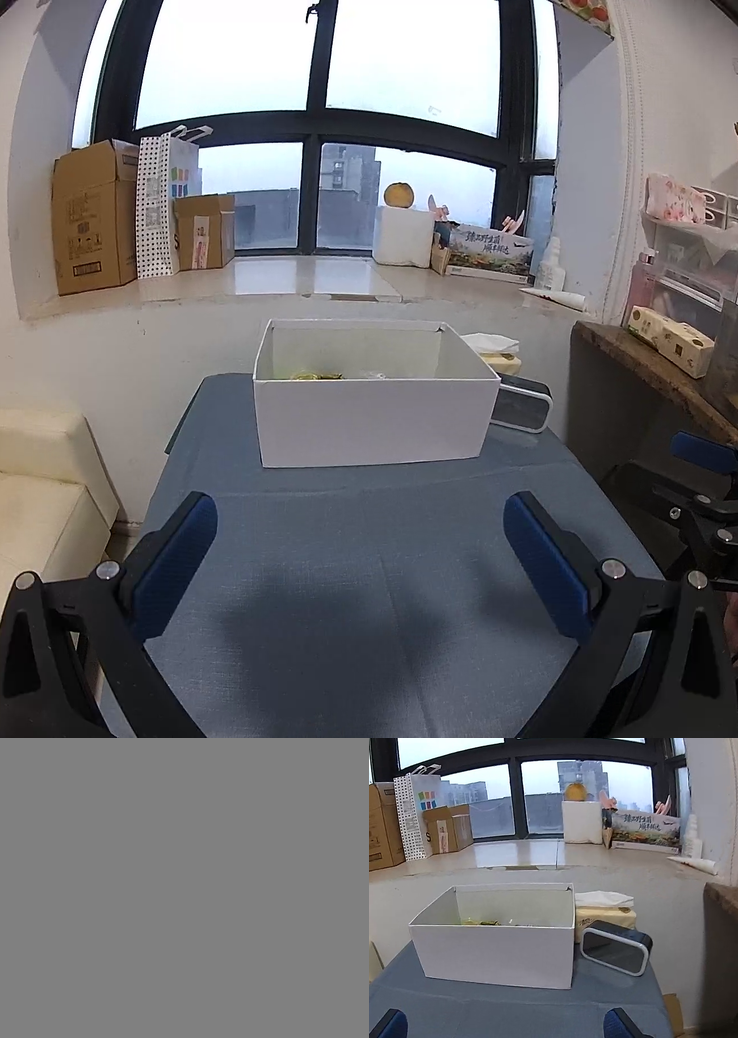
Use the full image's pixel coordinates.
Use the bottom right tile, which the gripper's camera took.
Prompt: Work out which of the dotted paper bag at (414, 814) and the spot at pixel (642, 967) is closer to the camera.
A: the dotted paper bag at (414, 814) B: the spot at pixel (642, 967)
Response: B

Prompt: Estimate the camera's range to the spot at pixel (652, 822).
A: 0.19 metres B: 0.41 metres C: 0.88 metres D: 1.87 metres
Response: C

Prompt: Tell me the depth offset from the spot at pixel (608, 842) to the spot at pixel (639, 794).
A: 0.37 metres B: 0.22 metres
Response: B

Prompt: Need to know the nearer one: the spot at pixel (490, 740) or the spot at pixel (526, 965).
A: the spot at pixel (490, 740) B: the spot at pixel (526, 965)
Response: B

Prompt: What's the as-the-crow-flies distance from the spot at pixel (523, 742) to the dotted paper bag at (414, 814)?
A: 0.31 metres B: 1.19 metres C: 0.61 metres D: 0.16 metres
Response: C

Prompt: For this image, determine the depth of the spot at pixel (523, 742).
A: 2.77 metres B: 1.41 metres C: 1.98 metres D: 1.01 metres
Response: D

